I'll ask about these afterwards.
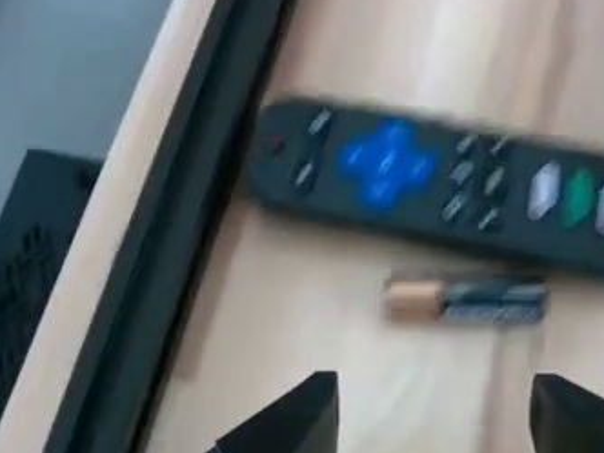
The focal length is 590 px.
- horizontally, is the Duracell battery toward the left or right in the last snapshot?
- right
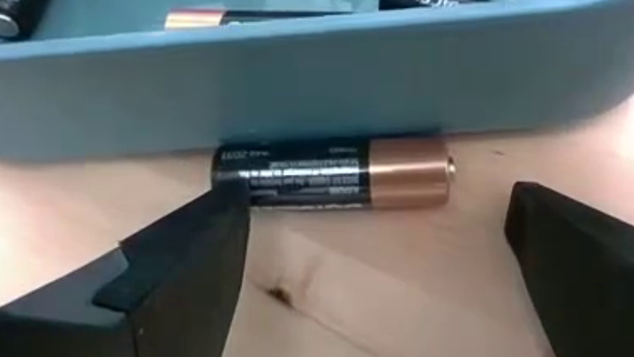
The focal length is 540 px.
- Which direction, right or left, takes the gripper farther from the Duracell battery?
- right
